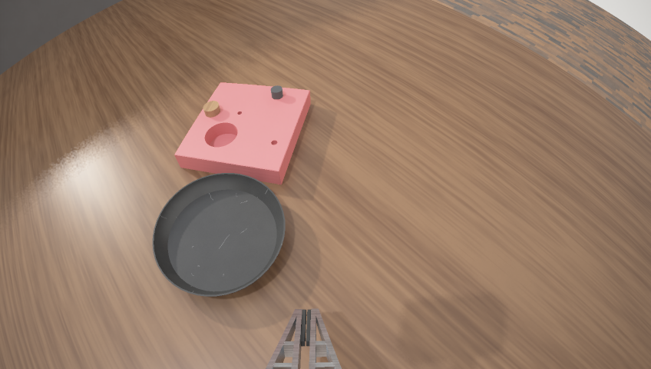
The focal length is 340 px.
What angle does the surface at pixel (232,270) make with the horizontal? 0°
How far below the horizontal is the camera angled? 54°
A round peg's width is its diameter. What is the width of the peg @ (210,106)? 15 millimeters
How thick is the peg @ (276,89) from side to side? 11 millimeters
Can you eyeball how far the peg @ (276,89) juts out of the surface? 8 millimeters
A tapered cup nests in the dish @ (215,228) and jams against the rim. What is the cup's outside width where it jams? 97 millimeters
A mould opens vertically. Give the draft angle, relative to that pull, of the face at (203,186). 29°
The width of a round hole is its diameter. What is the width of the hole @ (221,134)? 30 millimeters
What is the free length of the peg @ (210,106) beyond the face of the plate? 7 millimeters
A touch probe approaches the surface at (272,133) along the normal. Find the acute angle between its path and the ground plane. 90°
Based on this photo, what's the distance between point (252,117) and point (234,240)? 114 millimeters
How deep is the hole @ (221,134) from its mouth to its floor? 14 millimeters
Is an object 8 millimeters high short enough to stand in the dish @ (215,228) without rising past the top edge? yes
